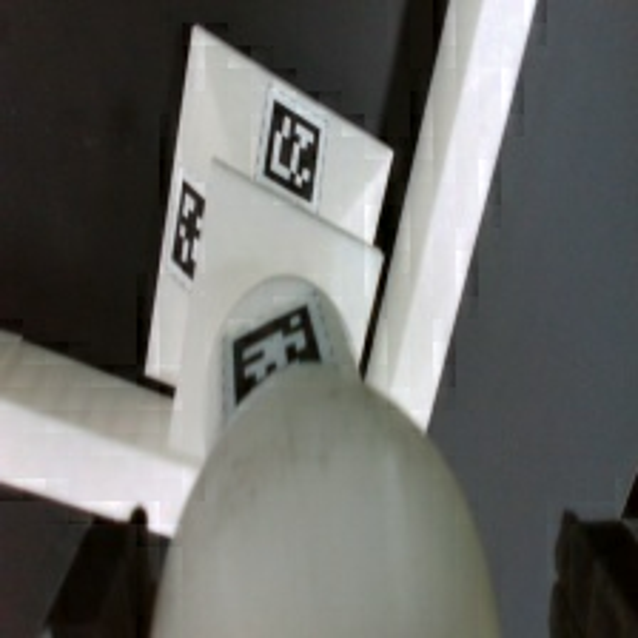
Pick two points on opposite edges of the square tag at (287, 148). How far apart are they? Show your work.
Real span ≈ 2.5 cm
Edges: (259, 145), (321, 152)
Apparent span = √((321 - 259)² + (152 - 145)²) = 62 px
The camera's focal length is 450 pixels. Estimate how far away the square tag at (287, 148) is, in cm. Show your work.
Distance from the camera = focal length × real span / apparent span = 450 × 2.5 / 62 = 18.1 cm
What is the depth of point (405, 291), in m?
0.189
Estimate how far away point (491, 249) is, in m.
0.220
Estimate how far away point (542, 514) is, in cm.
25.8
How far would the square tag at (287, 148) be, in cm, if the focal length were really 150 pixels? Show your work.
Distance from the camera = focal length × real span / apparent span = 150 × 2.5 / 62 = 6.0 cm
